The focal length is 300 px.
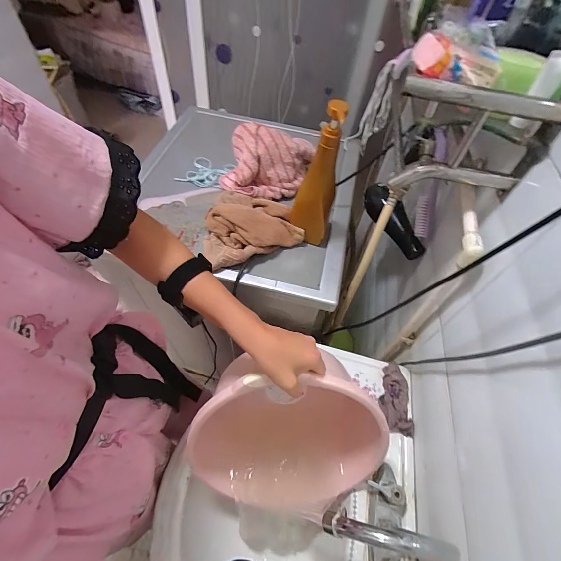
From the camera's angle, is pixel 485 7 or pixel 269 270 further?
pixel 269 270

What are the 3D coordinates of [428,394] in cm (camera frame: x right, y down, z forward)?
(32.3, 24.7, 65.3)

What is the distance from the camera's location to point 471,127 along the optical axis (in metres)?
0.414

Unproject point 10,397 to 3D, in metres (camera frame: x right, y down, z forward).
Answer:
(-0.210, 0.091, 0.234)

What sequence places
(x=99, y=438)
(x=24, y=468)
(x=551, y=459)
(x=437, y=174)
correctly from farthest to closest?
(x=551, y=459), (x=437, y=174), (x=99, y=438), (x=24, y=468)

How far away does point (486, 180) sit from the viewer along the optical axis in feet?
1.503

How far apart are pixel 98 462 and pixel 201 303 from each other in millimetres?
219

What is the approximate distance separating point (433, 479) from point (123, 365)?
2.005ft

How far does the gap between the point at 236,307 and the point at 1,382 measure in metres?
0.213

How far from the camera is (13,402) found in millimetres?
236

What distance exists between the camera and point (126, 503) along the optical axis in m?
0.383

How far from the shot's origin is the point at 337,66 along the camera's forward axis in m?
1.202

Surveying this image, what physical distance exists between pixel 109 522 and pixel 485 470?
2.071 feet

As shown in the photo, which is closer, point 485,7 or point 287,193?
point 485,7

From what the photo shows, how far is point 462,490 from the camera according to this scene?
563 mm

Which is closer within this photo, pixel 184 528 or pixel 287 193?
pixel 184 528

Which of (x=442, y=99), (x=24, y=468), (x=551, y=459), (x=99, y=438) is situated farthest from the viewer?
(x=551, y=459)

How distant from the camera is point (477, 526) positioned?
0.522m

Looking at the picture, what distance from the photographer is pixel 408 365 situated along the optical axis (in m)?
0.671

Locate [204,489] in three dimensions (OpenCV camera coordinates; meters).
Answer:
(-0.148, 0.406, 0.582)

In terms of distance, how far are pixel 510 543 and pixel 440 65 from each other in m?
0.729

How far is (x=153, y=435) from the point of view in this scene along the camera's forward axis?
44.9 cm

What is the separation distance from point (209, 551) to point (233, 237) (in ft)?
1.919
